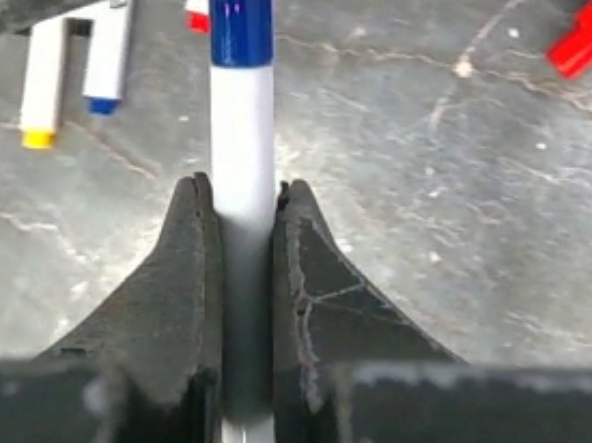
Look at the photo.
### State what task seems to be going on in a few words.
Picking up or moving markers

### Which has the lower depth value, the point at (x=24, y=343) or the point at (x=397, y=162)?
The point at (x=397, y=162)

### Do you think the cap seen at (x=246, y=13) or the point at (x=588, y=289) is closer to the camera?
The cap seen at (x=246, y=13)

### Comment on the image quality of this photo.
The image is somewhat soft and low in resolution, with a bright patch of glare on the surface near the middle.

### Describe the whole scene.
A dark two-fingered gripper holds a white marker with a blue end upright in the middle of the view. Below it is a grey, stone-like surface with pale veins. Other white pens with yellow and blue ends lie at the upper left, and red objects are partly visible at the top and right edges.

